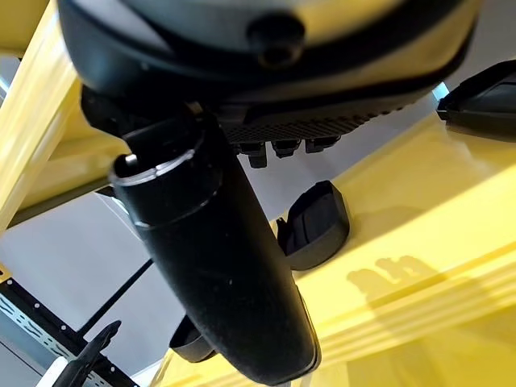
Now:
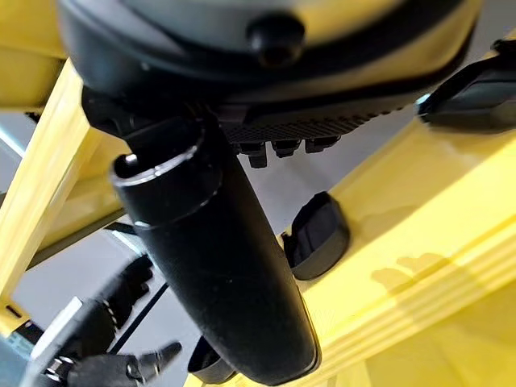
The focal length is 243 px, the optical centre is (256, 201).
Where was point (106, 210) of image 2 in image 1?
[98, 172]
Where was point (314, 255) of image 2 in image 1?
[309, 247]
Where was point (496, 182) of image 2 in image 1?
[515, 194]
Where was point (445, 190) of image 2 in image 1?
[458, 195]
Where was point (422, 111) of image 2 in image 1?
[441, 107]
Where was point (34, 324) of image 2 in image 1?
[15, 282]
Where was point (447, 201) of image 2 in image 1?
[458, 208]
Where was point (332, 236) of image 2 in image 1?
[331, 229]
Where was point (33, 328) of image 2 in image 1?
[15, 286]
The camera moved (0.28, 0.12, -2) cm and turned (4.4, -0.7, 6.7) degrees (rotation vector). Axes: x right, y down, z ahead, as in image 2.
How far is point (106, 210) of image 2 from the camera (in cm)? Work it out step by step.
In image 1: (98, 172)
Lens distortion: small
With the camera's turn undone = (98, 172) rotated by (-4.4, 0.7, -6.7) degrees = (102, 209)
Shift in x = 102 - 106 = -4 px, too small to triangulate
Depth ≈ 56.2 cm
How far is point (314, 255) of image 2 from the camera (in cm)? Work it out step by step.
In image 1: (309, 247)
Lens distortion: small
With the camera's turn undone = (309, 247) rotated by (-4.4, 0.7, -6.7) degrees = (319, 260)
Shift in x = 319 - 314 = 5 px, too small to triangulate
Depth ≈ 35.3 cm
